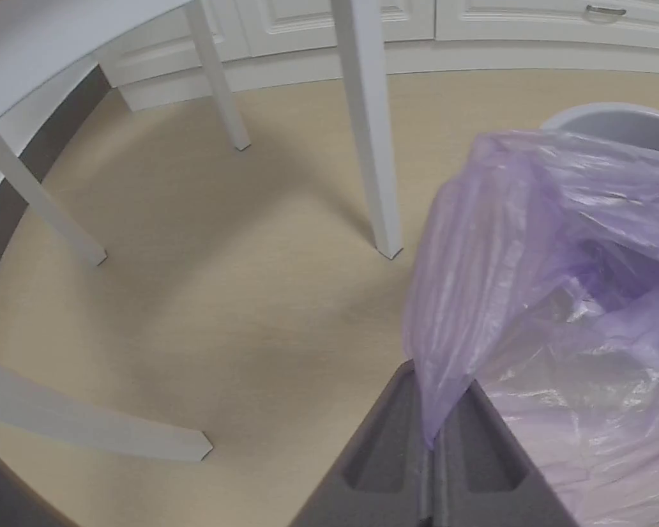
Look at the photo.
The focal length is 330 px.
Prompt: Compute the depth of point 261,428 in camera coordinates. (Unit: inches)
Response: Somewhere near 14.5 in.

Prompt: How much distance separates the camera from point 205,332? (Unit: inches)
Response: Looks like 17.5 in.

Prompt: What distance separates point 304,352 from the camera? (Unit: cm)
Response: The camera is 40.0 cm from point 304,352.

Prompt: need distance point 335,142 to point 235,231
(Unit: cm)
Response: 23.5 cm or so.

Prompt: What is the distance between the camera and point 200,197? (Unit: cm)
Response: Roughly 57.6 cm.

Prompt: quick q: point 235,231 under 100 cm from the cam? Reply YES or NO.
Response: YES

